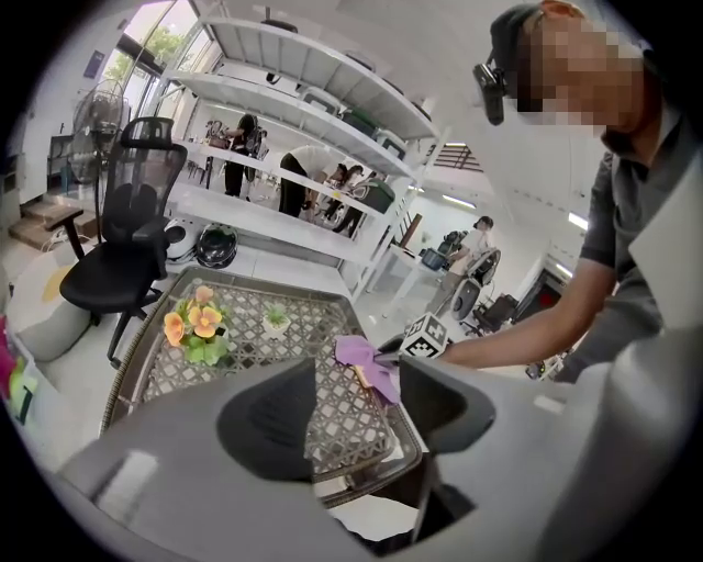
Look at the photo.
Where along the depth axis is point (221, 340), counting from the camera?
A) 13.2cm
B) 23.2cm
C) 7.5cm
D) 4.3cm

B

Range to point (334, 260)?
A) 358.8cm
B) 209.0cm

B

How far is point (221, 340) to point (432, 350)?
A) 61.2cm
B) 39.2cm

B

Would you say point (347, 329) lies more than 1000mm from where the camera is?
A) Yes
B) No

B

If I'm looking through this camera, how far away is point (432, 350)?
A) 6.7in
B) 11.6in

B

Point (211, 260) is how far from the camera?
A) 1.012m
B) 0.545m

A

